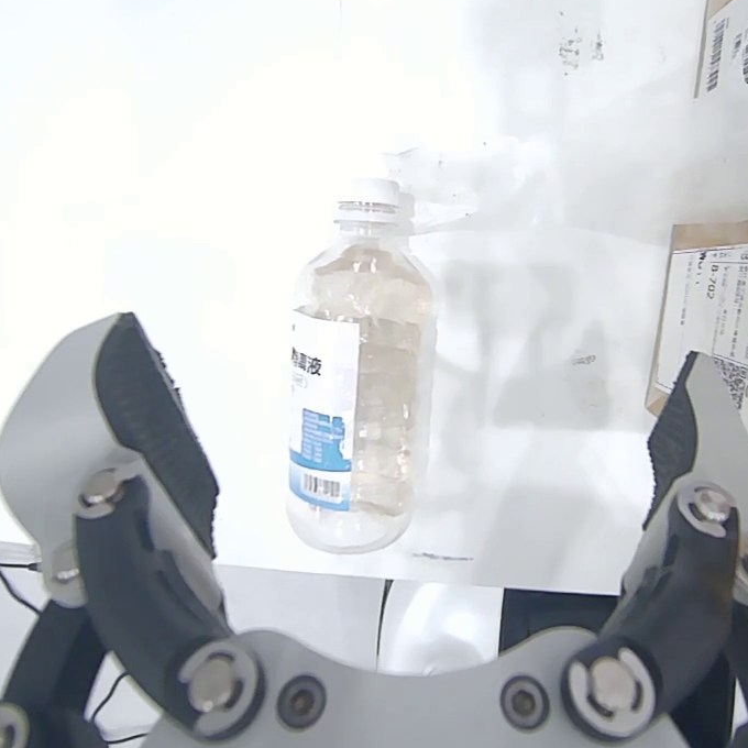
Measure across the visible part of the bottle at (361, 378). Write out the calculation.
Physical span ≈ 18.1 cm
Opposite edges: (357, 551), (366, 178)
Span in the image = sqrt((366 - 357)^2 + (551 - 178)^2) = 373 px
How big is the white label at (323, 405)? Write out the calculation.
Physical span ≈ 8.9 cm
Opposite edges: (321, 506), (326, 320)
Span in the image = sqrt((326 - 321)^2 + (506 - 320)^2) = 186 px
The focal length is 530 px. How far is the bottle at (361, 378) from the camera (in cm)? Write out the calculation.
Depth = focal length * physical span / span in the image = 530 * 18.1 / 373 = 25.7 cm
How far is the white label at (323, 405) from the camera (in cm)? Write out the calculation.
Depth = focal length * physical span / span in the image = 530 * 8.9 / 186 = 25.4 cm
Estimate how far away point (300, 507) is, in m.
0.260
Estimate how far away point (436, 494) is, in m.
0.316
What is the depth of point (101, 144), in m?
0.286
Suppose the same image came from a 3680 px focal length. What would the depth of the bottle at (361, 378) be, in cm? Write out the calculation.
Depth = focal length * physical span / span in the image = 3680 * 18.1 / 373 = 178.6 cm
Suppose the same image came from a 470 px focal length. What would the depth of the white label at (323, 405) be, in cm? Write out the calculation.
Depth = focal length * physical span / span in the image = 470 * 8.9 / 186 = 22.5 cm
